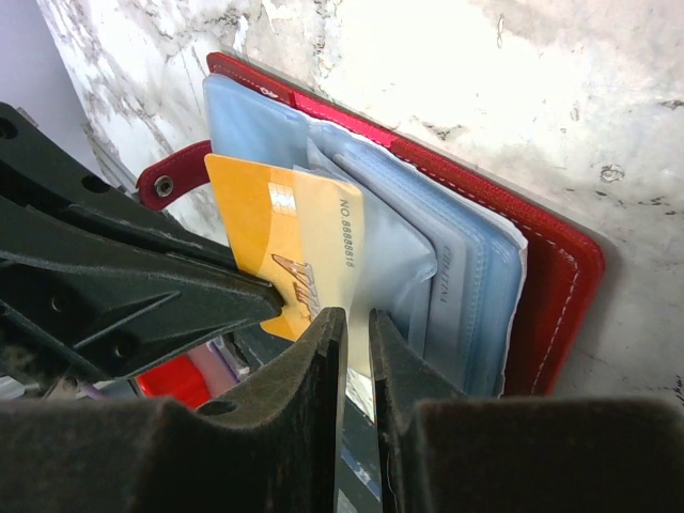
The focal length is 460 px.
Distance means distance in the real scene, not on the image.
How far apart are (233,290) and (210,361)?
46.3 cm

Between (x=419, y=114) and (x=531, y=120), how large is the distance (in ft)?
0.099

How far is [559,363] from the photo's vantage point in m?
0.096

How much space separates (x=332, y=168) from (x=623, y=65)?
3.20 inches

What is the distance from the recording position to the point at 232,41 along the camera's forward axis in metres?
0.171

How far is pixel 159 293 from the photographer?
17.2 centimetres

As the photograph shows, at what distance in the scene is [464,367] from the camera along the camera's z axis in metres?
0.117

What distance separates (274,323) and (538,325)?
4.55 inches

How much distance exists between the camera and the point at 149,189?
18.7cm

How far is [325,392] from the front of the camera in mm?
103

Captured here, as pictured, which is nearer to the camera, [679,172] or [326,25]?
[679,172]

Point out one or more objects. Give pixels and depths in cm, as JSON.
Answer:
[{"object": "sleeve", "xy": [400, 248], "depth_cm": 12.1}]

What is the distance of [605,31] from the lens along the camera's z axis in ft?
0.221

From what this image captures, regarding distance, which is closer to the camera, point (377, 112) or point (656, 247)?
point (656, 247)

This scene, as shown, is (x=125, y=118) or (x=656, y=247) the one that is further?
(x=125, y=118)

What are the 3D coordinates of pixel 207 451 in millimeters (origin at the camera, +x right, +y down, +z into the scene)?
(-12, 18, 44)

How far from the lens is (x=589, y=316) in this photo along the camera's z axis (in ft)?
0.302

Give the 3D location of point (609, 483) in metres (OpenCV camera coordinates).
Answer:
(0.017, 0.015, 0.028)
